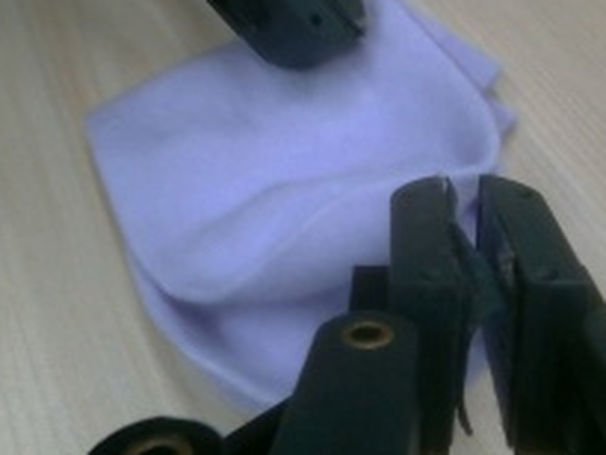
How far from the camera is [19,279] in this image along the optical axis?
0.548 ft

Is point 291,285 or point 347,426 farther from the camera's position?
point 291,285

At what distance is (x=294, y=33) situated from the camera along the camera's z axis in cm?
14.9

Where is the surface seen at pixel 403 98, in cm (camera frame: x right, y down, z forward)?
(2.5, -3.2, 15.9)

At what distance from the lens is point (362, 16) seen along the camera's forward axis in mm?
154

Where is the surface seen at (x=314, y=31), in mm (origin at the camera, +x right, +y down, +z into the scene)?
(3, -45, 146)

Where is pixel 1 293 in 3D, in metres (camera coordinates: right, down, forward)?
(-0.071, 0.015, 0.166)

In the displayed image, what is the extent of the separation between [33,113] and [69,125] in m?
0.012

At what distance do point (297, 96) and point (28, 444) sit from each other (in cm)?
10.0

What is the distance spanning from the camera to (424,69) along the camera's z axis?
0.158 metres

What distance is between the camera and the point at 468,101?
15.0 cm

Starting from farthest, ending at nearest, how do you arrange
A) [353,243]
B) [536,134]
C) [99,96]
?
[99,96] → [536,134] → [353,243]

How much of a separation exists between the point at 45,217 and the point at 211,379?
0.064 metres

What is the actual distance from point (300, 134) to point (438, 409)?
0.347ft

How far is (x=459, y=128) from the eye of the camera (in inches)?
5.85

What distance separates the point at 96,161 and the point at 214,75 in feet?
0.122

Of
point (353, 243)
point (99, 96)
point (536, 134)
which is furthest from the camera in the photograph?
point (99, 96)

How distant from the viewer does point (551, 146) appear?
0.507 ft

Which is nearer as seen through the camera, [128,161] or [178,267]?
[178,267]

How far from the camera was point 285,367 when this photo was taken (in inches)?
5.22

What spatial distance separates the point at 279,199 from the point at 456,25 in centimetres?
7.2

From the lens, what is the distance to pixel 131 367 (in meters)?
0.154
